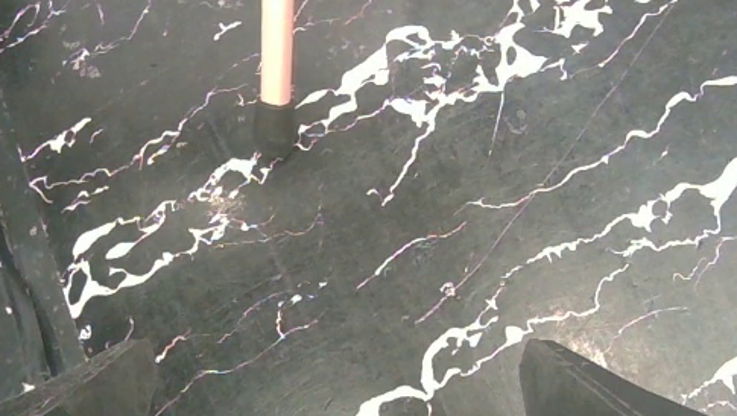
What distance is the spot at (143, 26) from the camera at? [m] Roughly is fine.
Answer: 0.36 m, roughly.
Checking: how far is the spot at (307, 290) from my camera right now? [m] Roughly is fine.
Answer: That's 0.29 m.
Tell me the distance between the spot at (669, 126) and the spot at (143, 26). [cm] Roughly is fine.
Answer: About 27 cm apart.
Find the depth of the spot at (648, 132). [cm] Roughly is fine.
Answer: The spot at (648, 132) sits about 28 cm away.
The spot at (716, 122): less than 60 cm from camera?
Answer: yes
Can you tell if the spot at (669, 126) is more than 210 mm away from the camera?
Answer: yes
